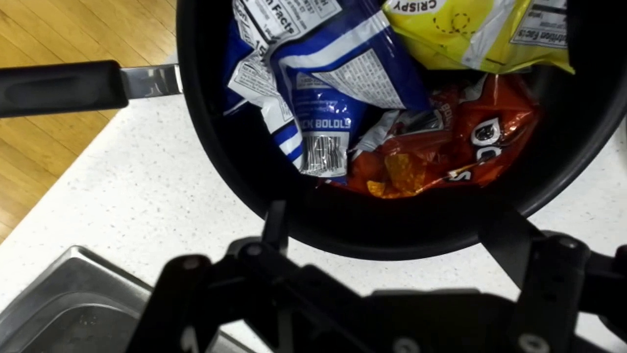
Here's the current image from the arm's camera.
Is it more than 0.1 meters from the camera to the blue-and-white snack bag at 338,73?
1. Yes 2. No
1.
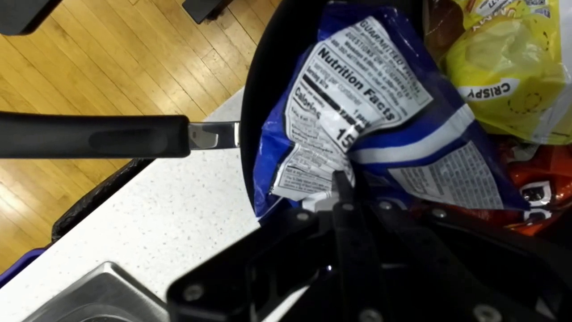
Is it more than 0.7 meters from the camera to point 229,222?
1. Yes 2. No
2.
